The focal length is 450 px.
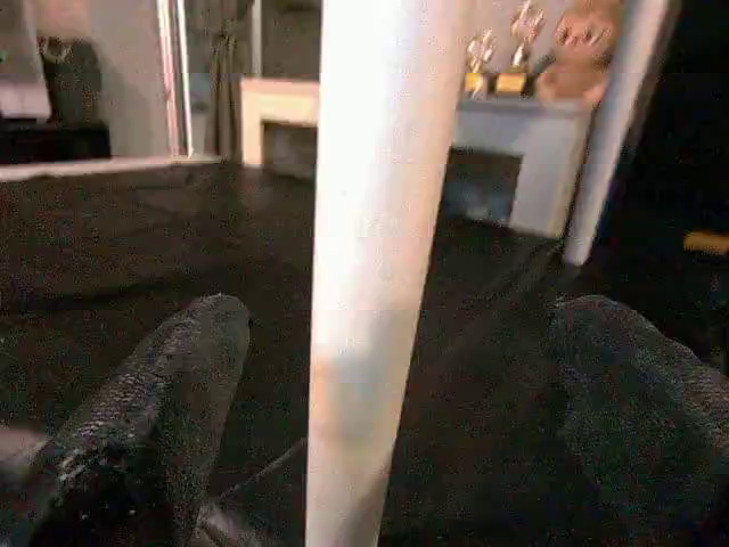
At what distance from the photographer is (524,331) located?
0.364 metres

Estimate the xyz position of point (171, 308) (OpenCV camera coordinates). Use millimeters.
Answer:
(-153, 23, 352)

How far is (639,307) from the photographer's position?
415mm

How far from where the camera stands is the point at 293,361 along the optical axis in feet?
0.976

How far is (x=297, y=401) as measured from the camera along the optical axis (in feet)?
0.849

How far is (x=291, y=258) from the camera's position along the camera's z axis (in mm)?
480

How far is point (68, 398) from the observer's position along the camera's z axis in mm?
242

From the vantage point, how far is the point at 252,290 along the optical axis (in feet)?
1.303

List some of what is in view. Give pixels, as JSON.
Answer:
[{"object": "leg", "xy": [381, 262]}]

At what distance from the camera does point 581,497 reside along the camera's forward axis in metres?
0.209
